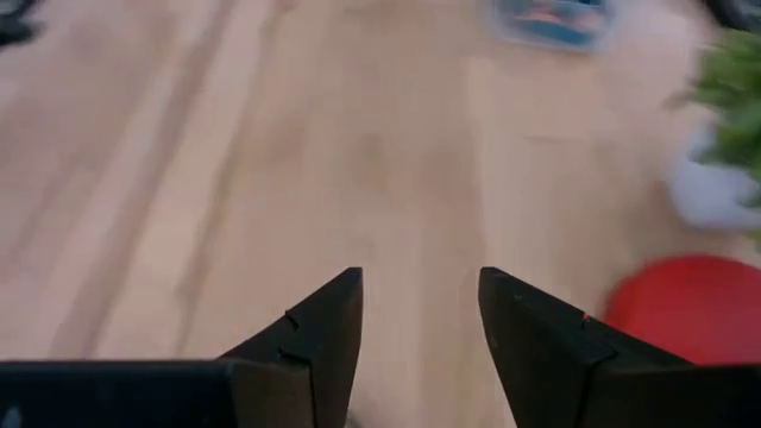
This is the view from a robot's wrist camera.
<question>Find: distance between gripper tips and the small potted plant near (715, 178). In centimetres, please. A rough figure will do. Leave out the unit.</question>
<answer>27</answer>
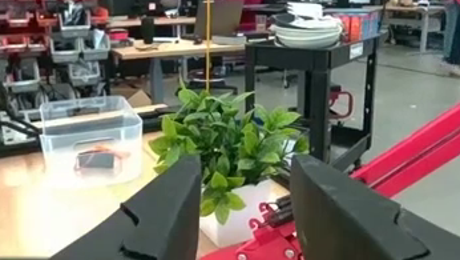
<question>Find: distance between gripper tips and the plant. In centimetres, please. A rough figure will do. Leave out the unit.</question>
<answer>29</answer>
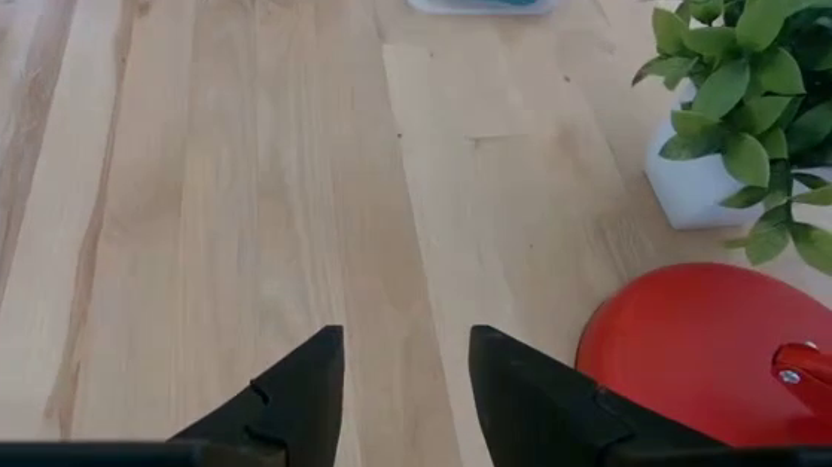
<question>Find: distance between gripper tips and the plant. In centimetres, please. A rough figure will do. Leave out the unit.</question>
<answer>19</answer>
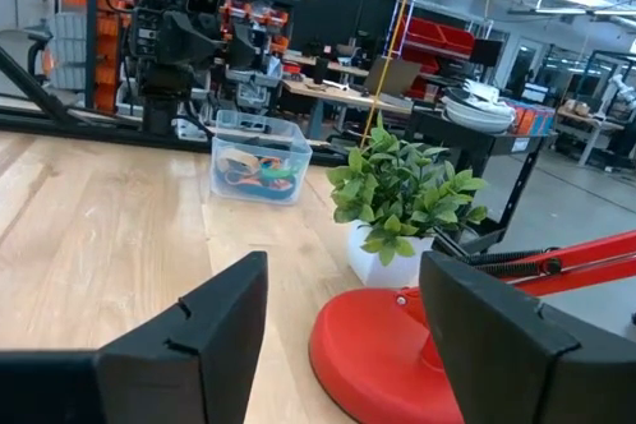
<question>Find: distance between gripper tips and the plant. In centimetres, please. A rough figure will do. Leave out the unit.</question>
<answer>30</answer>
